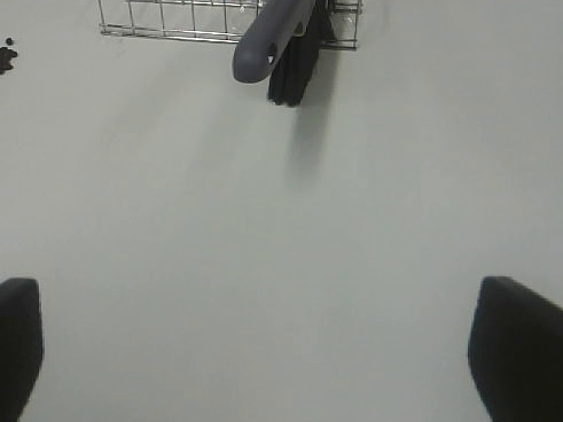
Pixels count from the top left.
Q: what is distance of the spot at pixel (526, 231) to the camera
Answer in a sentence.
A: From where the picture was taken, the spot at pixel (526, 231) is about 47.7 cm away.
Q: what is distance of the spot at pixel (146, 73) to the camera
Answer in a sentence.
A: From where the picture was taken, the spot at pixel (146, 73) is about 61.2 cm away.
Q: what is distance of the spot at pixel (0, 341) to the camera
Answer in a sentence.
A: From where the picture was taken, the spot at pixel (0, 341) is about 10.0 cm away.
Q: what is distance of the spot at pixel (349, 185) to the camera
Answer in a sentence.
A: From where the picture was taken, the spot at pixel (349, 185) is about 50.7 cm away.
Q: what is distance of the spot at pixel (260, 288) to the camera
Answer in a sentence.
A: From where the picture was taken, the spot at pixel (260, 288) is about 43.8 cm away.
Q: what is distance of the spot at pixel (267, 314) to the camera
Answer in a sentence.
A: From where the picture was taken, the spot at pixel (267, 314) is about 42.4 cm away.
